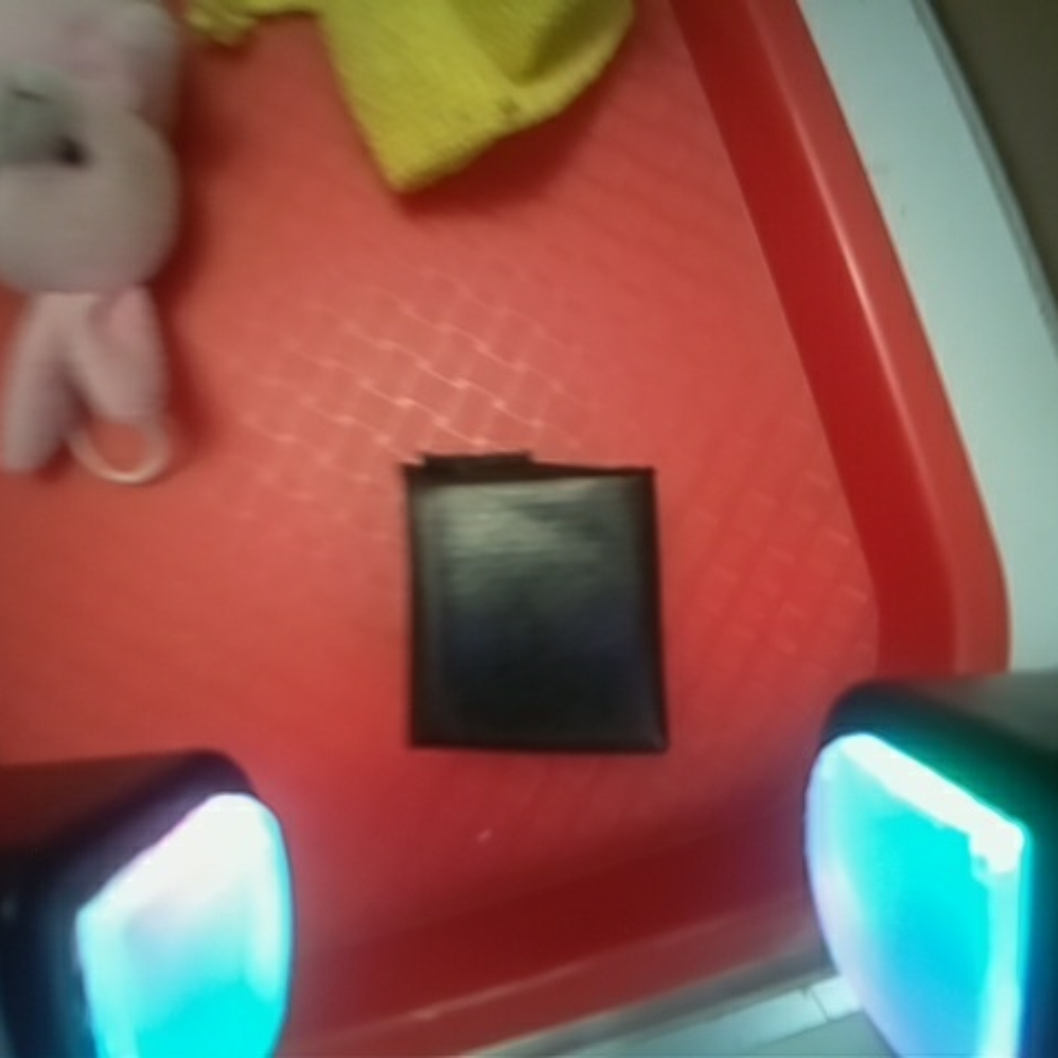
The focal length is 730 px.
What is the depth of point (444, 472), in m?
0.117
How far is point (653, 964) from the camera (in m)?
0.123
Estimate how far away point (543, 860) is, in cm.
13.9
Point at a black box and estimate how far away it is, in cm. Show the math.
Position in the image: (536, 602)
Edges: (531, 458), (539, 751)
Span in the image = sqrt((539 - 531)^2 + (751 - 458)^2) = 293 px
True span ≈ 4.7 cm
Distance = focal length * true span / span in the image = 730 * 4.7 / 293 = 11.7 cm
